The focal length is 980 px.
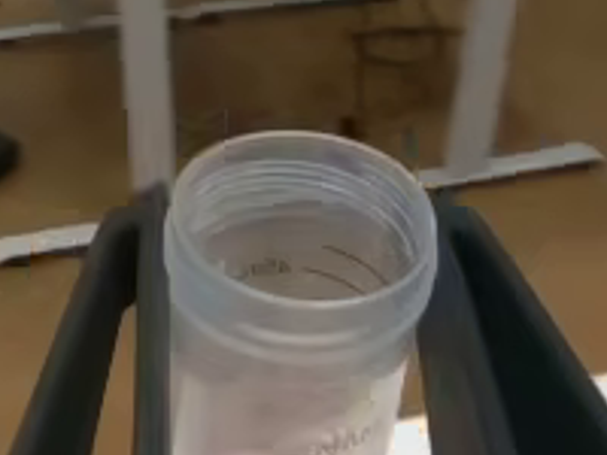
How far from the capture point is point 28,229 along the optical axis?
1.74 meters

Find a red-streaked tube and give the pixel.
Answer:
[280,435]

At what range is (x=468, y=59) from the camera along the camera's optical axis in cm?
177.3

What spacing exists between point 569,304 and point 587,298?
39mm

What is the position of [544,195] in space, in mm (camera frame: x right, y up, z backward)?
(447, 58, -1896)

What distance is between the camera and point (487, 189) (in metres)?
1.90

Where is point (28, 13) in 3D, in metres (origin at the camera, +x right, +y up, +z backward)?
(-0.748, 0.579, -2.620)

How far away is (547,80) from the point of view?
7.576 ft

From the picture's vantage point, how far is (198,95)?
7.289 ft

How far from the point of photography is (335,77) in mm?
2311

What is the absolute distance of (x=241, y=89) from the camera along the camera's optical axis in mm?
2241

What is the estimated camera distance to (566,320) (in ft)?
5.19
